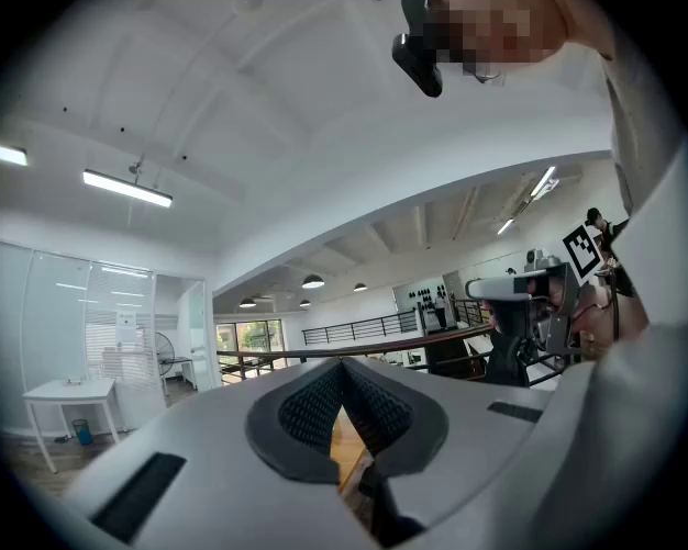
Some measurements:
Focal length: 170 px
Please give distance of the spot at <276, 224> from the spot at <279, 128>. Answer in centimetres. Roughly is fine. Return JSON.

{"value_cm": 141}

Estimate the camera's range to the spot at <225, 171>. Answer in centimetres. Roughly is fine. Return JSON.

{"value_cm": 207}

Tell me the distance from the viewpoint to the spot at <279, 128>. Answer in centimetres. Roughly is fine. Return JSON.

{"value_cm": 178}

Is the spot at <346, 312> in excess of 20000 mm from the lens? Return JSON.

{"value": false}

